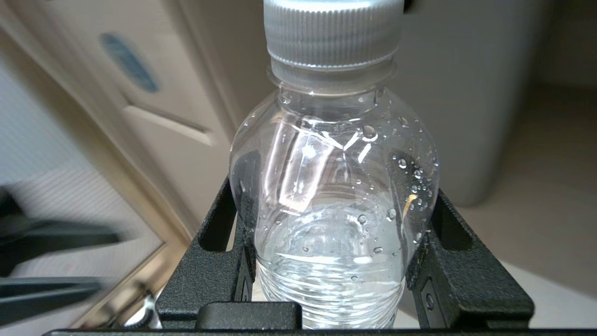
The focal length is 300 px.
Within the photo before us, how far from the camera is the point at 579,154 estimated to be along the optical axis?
391 millimetres

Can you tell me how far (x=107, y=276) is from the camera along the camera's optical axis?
2.616 feet

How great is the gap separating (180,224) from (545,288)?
791mm

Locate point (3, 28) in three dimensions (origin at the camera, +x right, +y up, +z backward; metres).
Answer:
(-0.462, 0.218, -0.461)

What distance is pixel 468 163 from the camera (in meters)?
0.311

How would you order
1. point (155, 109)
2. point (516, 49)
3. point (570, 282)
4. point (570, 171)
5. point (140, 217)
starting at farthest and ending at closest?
point (140, 217)
point (155, 109)
point (570, 171)
point (570, 282)
point (516, 49)

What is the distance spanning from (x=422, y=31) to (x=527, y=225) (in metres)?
0.267

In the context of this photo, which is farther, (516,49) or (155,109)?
(155,109)

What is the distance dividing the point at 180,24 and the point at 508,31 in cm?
27.1

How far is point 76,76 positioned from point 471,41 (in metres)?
0.621

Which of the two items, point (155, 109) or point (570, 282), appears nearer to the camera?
point (570, 282)

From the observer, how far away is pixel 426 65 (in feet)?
0.851

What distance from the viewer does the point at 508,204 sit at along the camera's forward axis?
365 mm

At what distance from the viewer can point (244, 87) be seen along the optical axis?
0.347 metres

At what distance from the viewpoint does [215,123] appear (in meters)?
0.347

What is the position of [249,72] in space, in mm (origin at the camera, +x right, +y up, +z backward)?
(-56, 110, -345)

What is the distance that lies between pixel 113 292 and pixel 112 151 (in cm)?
44.1

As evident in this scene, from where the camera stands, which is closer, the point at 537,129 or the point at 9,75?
the point at 537,129

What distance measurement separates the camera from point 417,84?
27.8cm

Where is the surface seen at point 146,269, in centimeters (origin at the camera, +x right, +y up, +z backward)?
(-45.5, -30.7, -88.4)

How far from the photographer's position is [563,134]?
42.2 cm

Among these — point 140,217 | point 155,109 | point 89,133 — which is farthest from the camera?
point 140,217

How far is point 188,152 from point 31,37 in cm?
33.3
